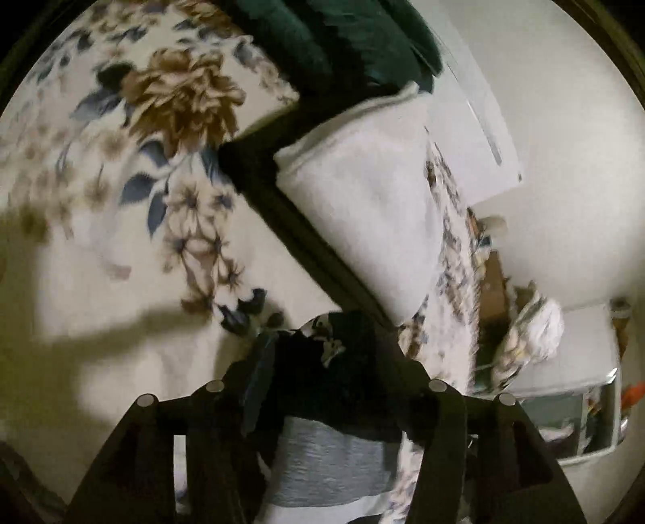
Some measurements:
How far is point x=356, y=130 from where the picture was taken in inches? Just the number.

8.5

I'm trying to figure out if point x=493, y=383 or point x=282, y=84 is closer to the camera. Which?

point x=282, y=84

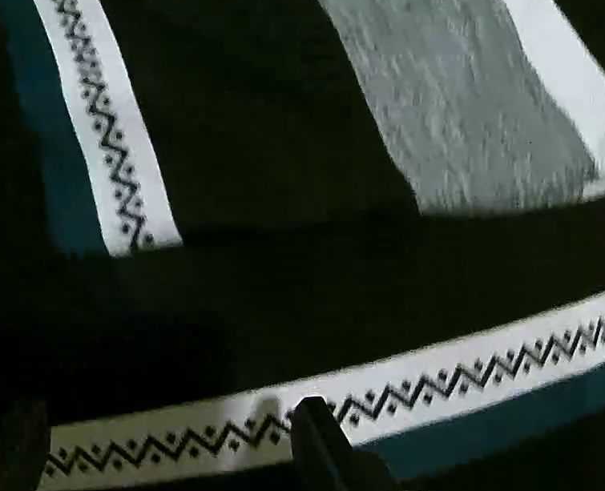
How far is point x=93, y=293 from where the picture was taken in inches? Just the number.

6.3

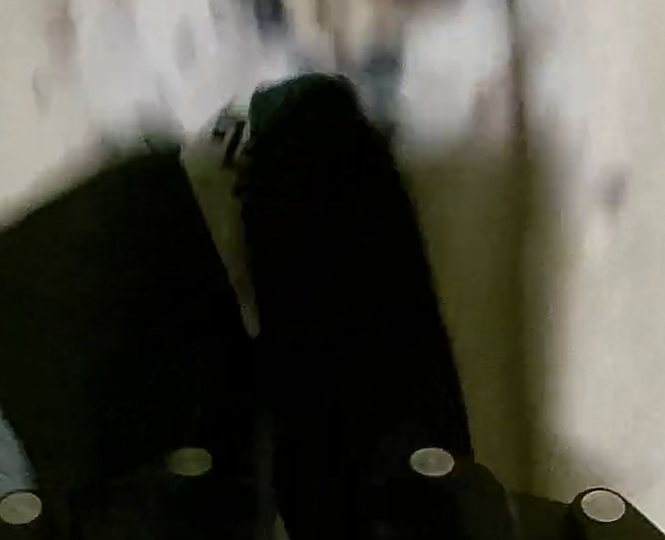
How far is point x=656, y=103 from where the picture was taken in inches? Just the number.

3.3

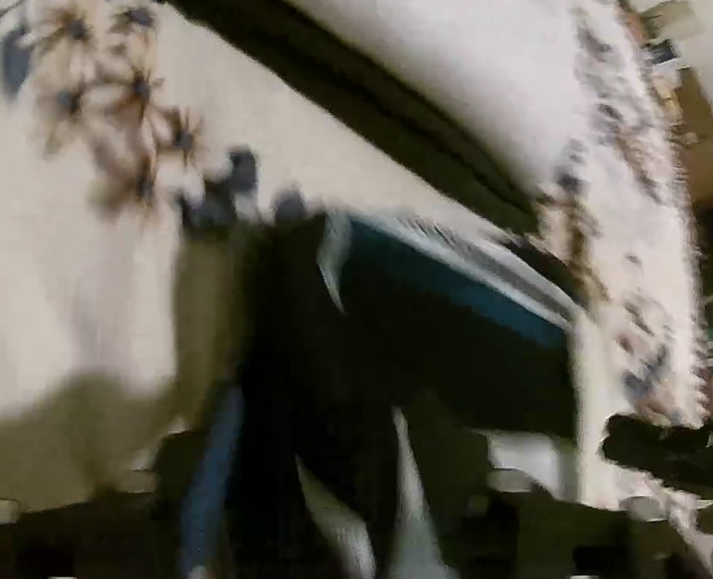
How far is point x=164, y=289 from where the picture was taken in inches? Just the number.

6.5

